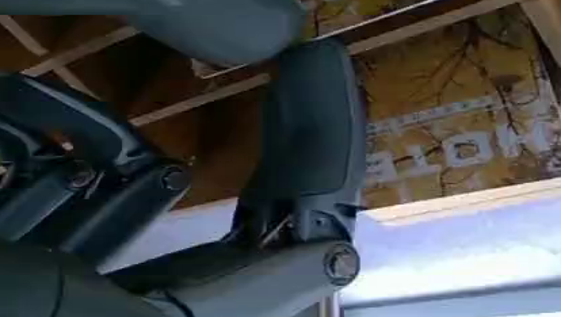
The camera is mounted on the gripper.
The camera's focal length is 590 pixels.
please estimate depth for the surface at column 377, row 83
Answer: about 16.5 cm
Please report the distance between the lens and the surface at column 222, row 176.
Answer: about 19.1 cm
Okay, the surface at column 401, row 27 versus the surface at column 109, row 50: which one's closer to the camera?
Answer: the surface at column 401, row 27
